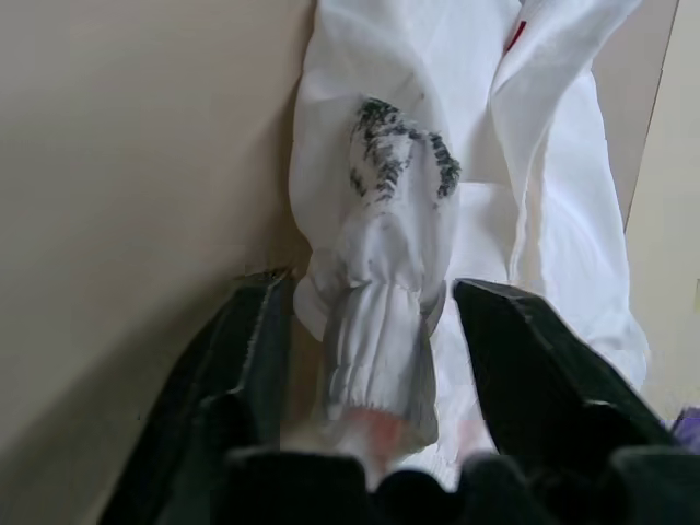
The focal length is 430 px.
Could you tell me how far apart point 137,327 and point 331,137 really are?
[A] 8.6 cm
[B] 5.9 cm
B

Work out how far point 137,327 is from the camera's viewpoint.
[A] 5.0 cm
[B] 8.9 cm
B

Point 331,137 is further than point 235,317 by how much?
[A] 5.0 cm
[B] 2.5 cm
B

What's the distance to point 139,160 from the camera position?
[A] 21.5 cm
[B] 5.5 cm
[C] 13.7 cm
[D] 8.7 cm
D

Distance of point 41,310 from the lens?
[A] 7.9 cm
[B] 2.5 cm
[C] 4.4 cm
A

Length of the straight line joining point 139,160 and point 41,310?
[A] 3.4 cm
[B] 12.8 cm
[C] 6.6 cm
A

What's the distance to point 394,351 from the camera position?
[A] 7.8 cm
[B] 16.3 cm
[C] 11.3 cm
A

